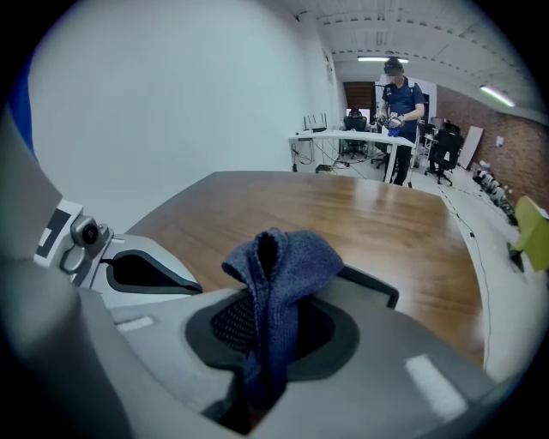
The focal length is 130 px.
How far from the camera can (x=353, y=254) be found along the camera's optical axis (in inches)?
6.68

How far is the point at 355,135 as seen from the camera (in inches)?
40.12

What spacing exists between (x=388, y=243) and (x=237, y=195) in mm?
389

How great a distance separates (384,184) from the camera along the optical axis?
30.0cm

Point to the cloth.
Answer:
[276, 267]

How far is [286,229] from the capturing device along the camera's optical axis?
0.785 feet

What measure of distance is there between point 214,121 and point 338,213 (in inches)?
32.85

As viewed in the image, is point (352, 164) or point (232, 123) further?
point (352, 164)

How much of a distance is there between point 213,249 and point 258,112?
43.04 inches

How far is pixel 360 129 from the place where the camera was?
210.1 centimetres

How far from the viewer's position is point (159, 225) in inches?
13.59

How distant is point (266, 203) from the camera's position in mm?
322

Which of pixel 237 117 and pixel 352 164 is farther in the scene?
pixel 352 164

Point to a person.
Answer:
[398,103]

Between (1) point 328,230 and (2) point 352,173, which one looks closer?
(1) point 328,230

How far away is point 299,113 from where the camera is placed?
132.2cm

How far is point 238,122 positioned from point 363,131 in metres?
2.786

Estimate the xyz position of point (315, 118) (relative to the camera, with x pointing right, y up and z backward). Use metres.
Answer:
(0.503, 1.298, -1.406)

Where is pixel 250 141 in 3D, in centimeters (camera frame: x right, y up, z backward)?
(-20.0, 57.3, -87.9)
